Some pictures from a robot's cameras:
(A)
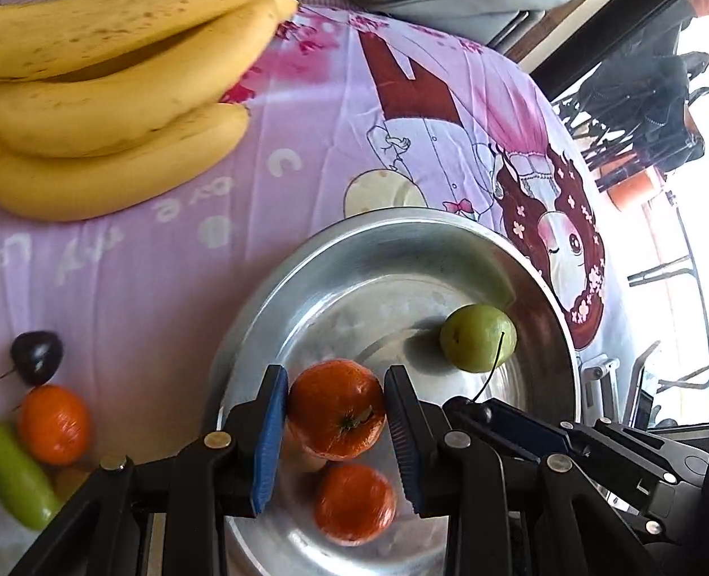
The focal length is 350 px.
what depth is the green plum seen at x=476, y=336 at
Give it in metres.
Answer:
0.174 meters.
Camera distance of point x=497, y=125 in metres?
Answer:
0.286 meters.
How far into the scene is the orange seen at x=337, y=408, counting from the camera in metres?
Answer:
0.110 meters.
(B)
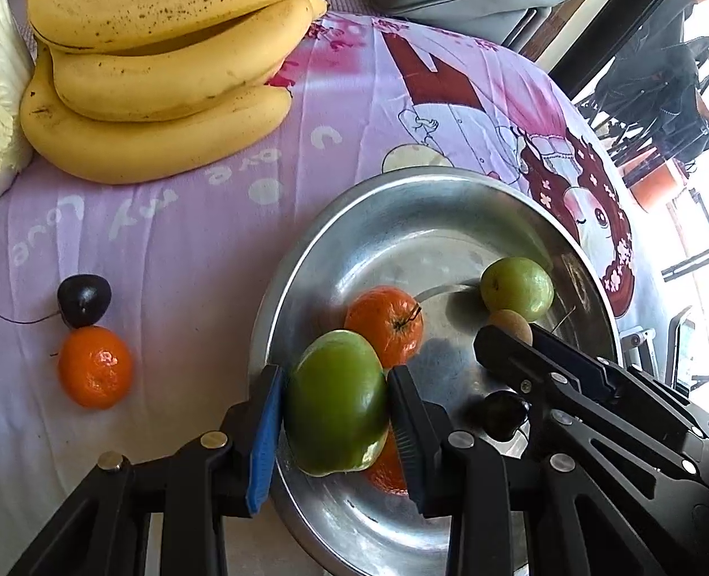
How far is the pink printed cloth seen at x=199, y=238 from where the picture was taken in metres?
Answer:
0.165 meters.
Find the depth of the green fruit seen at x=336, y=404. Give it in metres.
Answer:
0.104 meters.
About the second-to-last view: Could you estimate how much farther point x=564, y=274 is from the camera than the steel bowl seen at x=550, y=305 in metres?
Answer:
0.055 meters.
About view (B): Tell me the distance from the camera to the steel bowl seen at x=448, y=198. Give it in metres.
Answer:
0.191 meters.
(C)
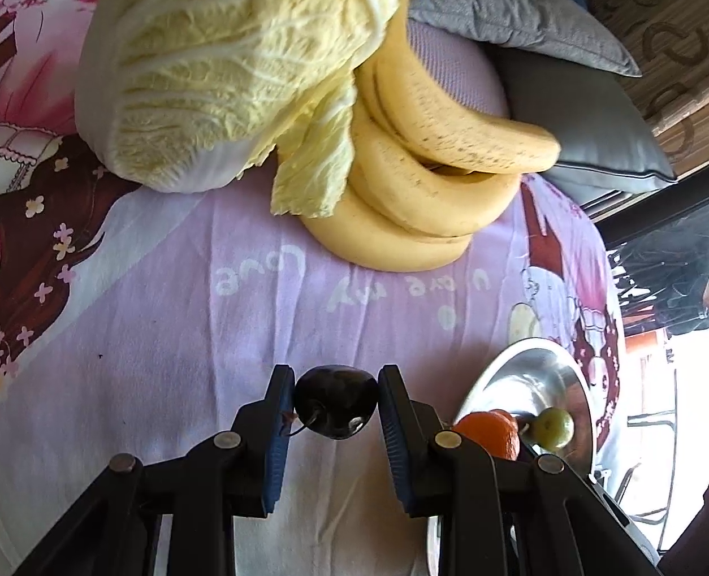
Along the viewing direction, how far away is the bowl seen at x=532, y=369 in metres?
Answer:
0.266 meters.
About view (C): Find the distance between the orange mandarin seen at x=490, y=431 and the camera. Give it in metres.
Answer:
0.140 meters.
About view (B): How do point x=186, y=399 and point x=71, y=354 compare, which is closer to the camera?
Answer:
Point x=71, y=354.
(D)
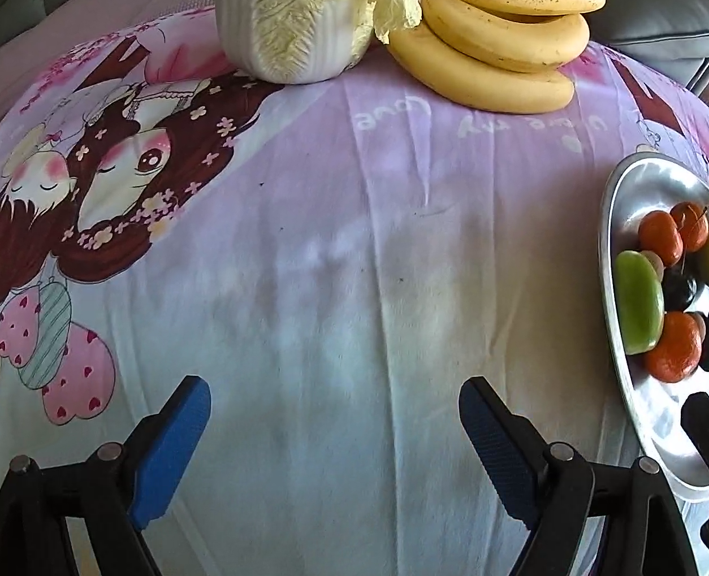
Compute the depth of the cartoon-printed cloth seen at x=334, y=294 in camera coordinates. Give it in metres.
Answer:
0.167 meters.
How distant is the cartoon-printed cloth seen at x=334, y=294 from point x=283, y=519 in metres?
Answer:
0.111 meters.
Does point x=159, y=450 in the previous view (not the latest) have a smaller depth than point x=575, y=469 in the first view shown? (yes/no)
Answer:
No.
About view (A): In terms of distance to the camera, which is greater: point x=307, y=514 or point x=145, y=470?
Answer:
Point x=307, y=514.
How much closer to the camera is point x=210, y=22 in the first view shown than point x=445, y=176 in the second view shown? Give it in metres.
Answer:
0.059 meters.
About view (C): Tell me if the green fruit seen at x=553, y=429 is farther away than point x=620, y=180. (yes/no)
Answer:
No.
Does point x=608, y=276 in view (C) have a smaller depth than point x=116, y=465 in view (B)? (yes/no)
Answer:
No.
